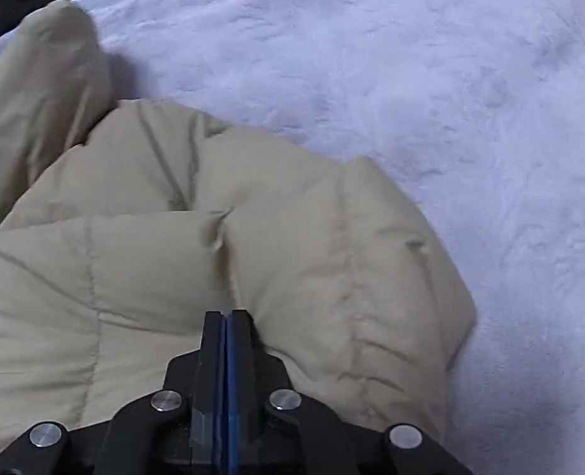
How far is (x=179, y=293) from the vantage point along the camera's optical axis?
11.8 cm

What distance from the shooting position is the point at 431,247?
11.2 centimetres

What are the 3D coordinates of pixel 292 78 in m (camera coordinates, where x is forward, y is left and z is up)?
(0.183, -0.002, 0.079)

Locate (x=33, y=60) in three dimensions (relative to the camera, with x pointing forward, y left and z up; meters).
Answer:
(0.135, 0.115, 0.082)

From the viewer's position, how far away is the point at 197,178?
145mm

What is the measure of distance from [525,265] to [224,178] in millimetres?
117

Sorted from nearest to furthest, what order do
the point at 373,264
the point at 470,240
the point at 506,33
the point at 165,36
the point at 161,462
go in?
1. the point at 161,462
2. the point at 373,264
3. the point at 470,240
4. the point at 506,33
5. the point at 165,36

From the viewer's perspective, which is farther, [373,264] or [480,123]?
[480,123]

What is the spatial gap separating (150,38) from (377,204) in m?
0.197

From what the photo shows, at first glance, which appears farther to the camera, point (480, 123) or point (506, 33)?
point (506, 33)

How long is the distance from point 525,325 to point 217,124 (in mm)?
146

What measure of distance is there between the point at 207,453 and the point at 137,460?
0.045ft

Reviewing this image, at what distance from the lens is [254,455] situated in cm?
6.5

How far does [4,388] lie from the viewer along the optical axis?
0.320 feet

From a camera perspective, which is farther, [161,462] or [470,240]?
[470,240]

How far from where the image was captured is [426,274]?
0.107 metres

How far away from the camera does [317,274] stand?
11.2 cm

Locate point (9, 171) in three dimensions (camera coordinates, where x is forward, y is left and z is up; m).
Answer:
(0.142, 0.128, 0.031)

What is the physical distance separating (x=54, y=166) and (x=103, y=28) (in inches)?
6.53

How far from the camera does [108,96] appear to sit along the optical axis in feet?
0.555

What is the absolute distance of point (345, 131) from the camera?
0.533ft

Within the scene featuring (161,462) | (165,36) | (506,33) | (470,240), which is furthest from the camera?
(165,36)

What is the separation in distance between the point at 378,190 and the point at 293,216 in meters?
0.029
